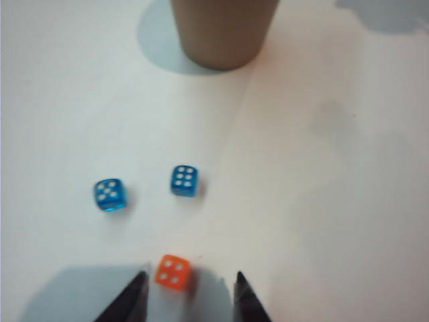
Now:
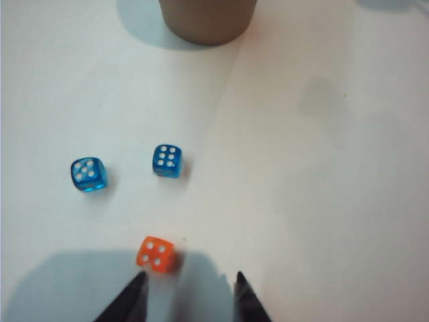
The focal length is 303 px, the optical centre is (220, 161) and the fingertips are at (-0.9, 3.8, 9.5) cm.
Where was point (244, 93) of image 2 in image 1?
[256, 116]
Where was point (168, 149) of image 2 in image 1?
[185, 170]
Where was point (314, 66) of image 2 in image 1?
[323, 89]
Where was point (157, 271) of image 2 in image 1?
[175, 288]
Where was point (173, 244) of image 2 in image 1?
[189, 261]
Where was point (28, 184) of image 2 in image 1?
[53, 205]
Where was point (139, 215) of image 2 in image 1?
[157, 234]
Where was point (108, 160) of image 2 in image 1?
[128, 181]
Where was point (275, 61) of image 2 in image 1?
[286, 84]
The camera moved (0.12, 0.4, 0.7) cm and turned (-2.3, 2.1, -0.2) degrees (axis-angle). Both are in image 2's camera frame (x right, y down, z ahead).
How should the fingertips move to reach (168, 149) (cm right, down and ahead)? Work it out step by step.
In image 1: (185, 170)
Lens distortion: small, but there's too little parallax to triangulate reliably
Estimated depth ≈ 13.5 cm
Right of the camera = (x - centre x) × depth / focal length = (168 - 220) × 13.5 / 303 = -2.3 cm
Down from the camera = (y - centre y) × depth / focal length = (149 - 161) × 13.5 / 303 = -0.5 cm
From the fingertips = (right, down, depth) - fingertips = (-2.3, -0.5, 13.5) - (-0.9, 3.8, 9.5) = (-1.4, -4.3, 4.0) cm
Between the fingers? no
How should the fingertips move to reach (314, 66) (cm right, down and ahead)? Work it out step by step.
In image 1: (323, 89)
Lens distortion: small
With the camera's turn undone = (323, 89) rotated by (2.3, -2.1, 0.2) degrees = (312, 77)
Parallax in y = 77 - 66 = 11 px
Pixels from centre = 77 - 161 = -84 px
Depth = (focal length × move down - pixels from centre × move ahead) / parallax = (303 × 0.4 - (-84) × 0.7) / 11 = (121.2 - (-58.8)) / 11 = 180 / 11 = 16.4 cm
Right of the camera = (x - centre x) × depth / focal length = (314 - 220) × 16.4 / 303 = 5.1 cm
Down from the camera = (y - centre y) × depth / focal length = (66 - 161) × 16.4 / 303 = -5.1 cm
From the fingertips = (right, down, depth) - fingertips = (5.1, -5.1, 16.4) - (-0.9, 3.8, 9.5) = (6.0, -8.9, 6.9) cm
Between the fingers? no
